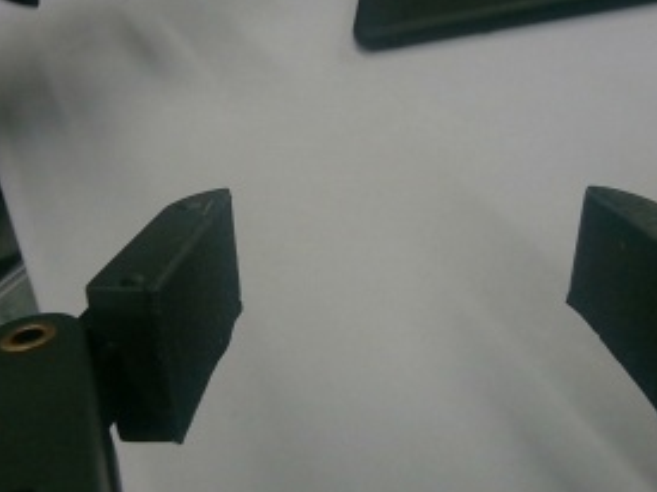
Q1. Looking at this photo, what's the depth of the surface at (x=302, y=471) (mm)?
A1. 172mm

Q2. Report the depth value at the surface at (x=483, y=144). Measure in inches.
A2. 8.1in

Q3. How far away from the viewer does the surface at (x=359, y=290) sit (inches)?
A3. 7.7in

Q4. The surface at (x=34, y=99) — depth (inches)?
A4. 14.4in

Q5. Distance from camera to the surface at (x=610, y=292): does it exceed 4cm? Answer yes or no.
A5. Yes

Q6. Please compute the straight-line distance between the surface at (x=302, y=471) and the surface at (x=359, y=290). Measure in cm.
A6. 6.5cm

